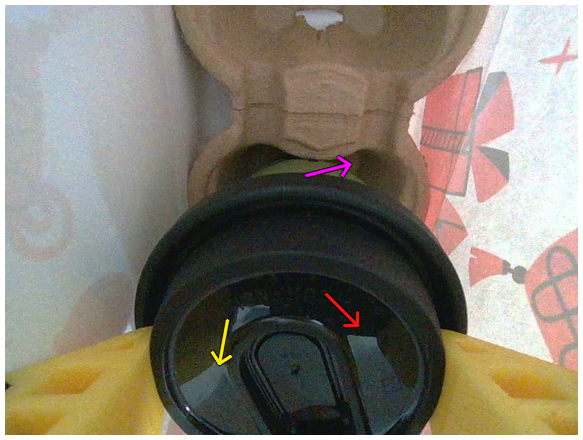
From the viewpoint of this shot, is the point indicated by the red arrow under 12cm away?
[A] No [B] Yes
B

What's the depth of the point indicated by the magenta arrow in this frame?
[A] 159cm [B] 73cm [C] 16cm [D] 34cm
C

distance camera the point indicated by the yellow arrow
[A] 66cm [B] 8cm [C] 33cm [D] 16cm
B

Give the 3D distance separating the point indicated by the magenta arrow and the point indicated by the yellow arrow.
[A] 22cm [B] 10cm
B

